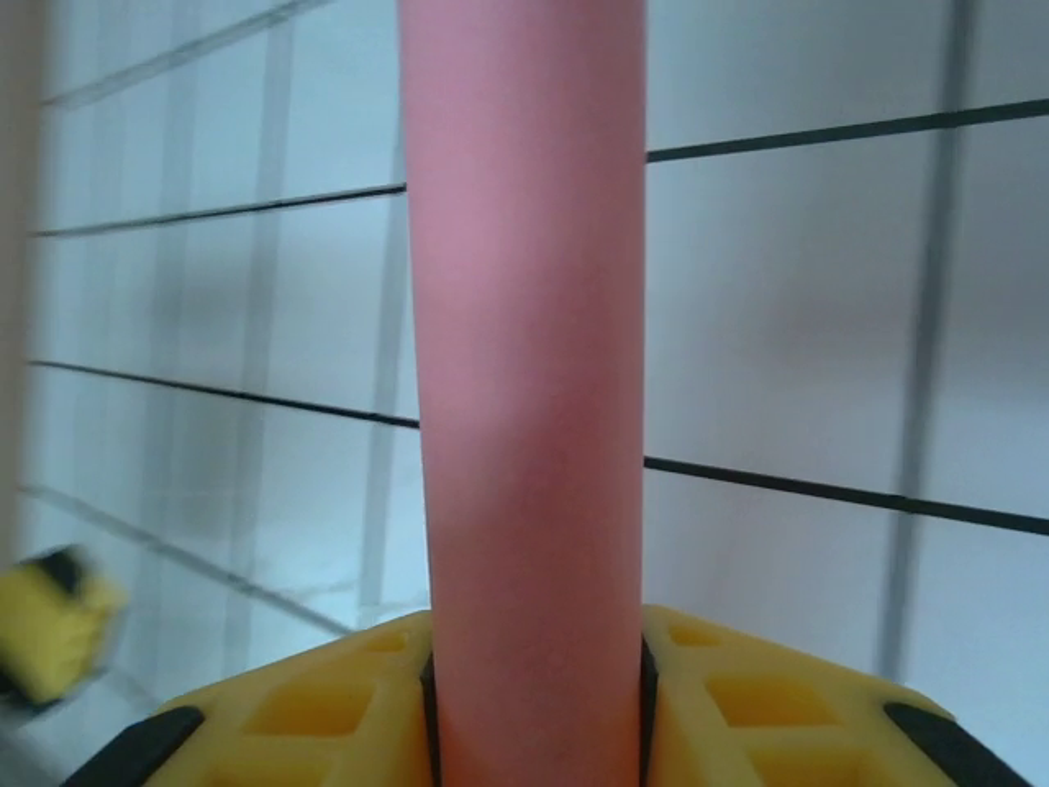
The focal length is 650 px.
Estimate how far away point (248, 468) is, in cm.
34.4
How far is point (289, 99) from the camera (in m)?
0.328
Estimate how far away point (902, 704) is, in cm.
6.1
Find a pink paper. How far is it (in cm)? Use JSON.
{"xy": [522, 89], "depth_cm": 5.6}
